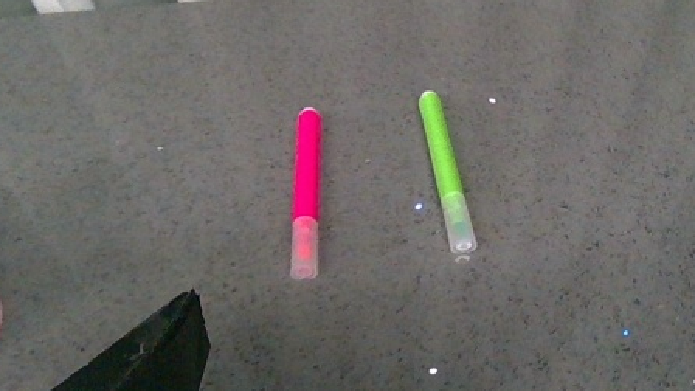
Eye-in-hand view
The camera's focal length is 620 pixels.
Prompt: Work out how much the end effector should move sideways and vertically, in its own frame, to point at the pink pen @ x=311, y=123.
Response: left by 6.9 centimetres, then down by 11.3 centimetres

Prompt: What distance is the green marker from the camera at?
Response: 41.1 centimetres

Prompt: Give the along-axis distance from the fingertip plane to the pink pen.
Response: 30.8 centimetres

